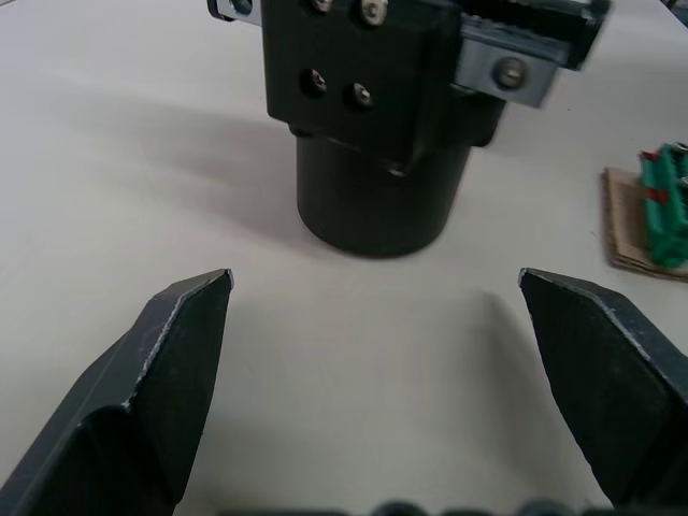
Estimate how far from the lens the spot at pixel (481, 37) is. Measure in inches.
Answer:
About 2.9 inches from the camera.
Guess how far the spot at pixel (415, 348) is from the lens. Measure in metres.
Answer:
0.105 metres or so.
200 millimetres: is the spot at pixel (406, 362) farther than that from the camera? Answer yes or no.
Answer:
No.
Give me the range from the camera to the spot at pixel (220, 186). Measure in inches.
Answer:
Close to 5.5 inches.
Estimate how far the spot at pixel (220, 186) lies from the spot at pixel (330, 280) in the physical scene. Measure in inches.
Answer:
I'd say 2.0 inches.
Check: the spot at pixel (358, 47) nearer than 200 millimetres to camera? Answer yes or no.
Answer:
Yes.
